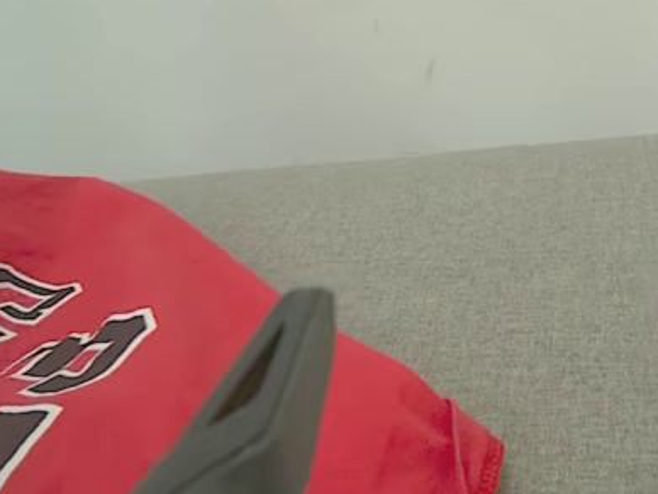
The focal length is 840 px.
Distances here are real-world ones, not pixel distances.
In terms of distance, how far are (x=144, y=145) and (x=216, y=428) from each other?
2.072ft

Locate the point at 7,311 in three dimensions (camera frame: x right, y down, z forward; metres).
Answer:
(-0.117, 0.025, 0.347)

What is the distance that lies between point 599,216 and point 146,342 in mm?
183

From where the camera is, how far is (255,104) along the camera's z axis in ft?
2.148

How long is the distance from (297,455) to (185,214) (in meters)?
0.357

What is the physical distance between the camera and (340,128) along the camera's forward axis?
64.2cm

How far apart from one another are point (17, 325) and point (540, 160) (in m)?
0.242

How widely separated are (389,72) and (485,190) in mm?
248

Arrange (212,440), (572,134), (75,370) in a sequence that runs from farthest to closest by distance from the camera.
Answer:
(572,134) → (75,370) → (212,440)

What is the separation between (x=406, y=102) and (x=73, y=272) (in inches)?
12.71

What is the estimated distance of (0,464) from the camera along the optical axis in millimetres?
239

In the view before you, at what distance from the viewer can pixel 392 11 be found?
1.940 feet

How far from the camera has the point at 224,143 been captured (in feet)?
2.221

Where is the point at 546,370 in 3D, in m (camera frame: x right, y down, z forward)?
(0.069, 0.039, 0.257)

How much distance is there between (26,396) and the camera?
26.3 cm

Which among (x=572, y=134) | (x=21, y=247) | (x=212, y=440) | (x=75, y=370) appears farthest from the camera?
(x=572, y=134)

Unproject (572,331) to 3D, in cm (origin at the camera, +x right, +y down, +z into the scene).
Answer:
(8.1, 2.8, 27.1)

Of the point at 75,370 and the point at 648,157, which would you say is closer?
the point at 75,370

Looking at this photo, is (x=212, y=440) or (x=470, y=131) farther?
(x=470, y=131)

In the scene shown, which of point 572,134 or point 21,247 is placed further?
point 572,134

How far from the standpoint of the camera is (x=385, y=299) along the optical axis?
1.041 feet

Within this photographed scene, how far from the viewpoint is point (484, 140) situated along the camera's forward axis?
610 millimetres

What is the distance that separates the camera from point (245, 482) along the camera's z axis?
0.084 metres
